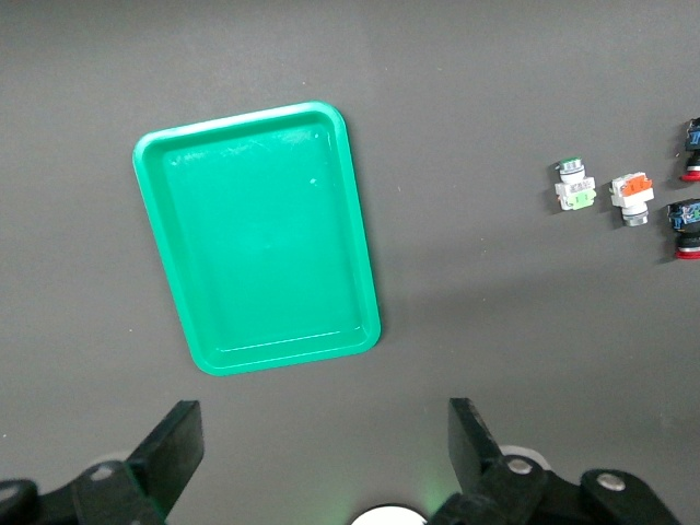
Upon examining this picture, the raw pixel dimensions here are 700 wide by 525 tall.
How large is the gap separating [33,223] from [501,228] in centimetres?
62.5

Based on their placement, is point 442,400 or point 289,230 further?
point 442,400

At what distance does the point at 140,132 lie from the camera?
1.743 feet

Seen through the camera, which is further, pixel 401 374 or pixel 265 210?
pixel 401 374

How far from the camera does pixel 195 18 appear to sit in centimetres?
49.8

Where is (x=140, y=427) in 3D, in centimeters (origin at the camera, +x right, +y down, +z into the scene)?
(-32.5, 24.4, 64.2)

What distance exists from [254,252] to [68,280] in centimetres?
26.3

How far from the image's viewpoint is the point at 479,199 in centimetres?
55.7

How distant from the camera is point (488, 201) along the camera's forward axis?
0.558 meters

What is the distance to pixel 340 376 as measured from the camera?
0.622 m

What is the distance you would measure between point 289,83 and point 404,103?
14.4 centimetres

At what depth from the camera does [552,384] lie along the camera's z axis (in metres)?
0.628

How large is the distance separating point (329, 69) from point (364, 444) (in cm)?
53.6

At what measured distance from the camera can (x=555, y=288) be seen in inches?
23.21

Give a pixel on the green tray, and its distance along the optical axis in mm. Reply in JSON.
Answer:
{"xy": [257, 234], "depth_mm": 567}

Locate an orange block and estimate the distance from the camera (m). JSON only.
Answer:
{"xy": [633, 199], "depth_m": 0.529}

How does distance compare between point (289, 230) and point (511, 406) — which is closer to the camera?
point (289, 230)

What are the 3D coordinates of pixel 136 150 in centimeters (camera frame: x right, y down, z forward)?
(-26.3, -14.2, 51.0)

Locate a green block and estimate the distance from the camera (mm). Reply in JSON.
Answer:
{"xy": [574, 186], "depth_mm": 527}

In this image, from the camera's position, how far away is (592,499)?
3.64 inches
